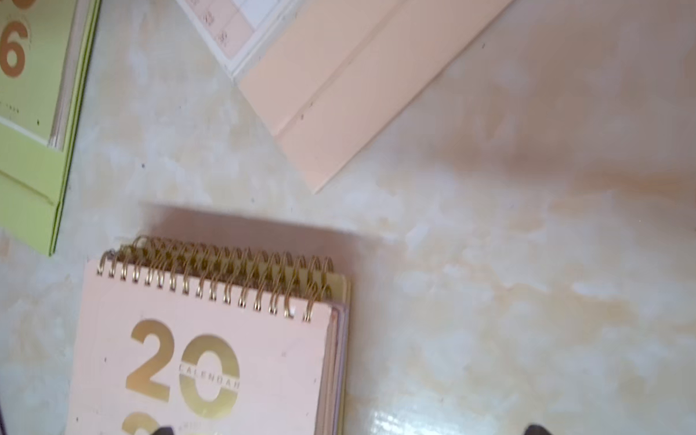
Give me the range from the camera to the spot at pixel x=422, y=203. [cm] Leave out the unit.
19
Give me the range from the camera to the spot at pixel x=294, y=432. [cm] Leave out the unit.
16
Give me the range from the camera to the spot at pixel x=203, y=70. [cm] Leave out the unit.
24
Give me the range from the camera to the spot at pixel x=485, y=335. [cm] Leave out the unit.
18
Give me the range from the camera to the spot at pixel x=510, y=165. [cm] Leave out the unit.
18
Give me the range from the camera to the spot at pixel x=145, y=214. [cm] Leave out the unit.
25
